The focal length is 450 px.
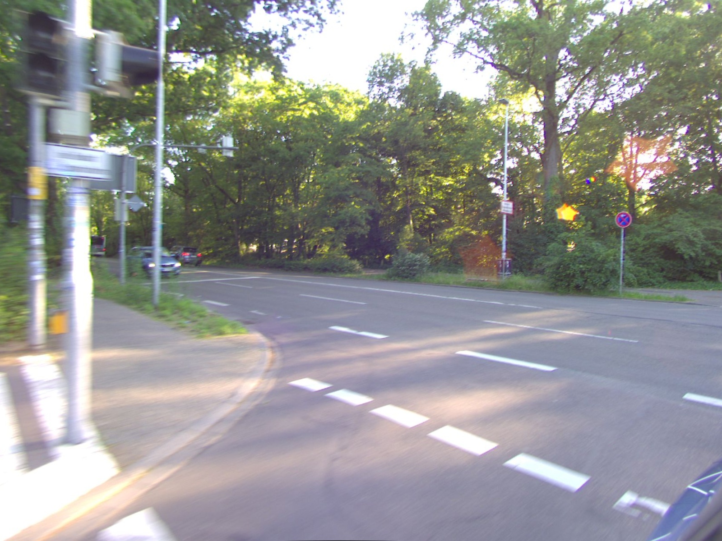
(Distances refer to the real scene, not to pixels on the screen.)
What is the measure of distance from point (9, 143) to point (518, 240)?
25.6 m

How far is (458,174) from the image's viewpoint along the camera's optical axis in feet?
164

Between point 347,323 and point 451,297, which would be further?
point 451,297

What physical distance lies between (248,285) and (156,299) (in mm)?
7176

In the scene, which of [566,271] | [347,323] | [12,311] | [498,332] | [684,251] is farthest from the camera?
[684,251]

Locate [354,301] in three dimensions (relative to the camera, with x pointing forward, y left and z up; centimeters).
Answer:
(1296, 19, -86)

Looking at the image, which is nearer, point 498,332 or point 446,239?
point 498,332

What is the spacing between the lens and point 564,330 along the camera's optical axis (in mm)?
8797

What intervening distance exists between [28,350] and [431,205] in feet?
114

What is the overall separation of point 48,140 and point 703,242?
26.5 meters

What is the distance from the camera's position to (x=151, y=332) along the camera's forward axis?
7372 mm

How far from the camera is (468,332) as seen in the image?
8.53 meters

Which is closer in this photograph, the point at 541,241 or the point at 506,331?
the point at 506,331

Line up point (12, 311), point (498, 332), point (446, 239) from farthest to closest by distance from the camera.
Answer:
1. point (446, 239)
2. point (498, 332)
3. point (12, 311)

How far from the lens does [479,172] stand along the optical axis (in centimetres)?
3205

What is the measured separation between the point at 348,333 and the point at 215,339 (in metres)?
2.36

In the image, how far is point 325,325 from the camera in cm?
918

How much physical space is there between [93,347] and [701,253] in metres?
27.0

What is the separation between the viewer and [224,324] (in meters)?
8.10

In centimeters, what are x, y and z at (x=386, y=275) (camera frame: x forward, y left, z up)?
(2564, -140, -28)

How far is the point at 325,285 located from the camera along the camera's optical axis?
17766 millimetres

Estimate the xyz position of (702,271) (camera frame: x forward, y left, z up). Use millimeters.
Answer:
(23699, -17481, -43)

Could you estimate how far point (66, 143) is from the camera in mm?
3215
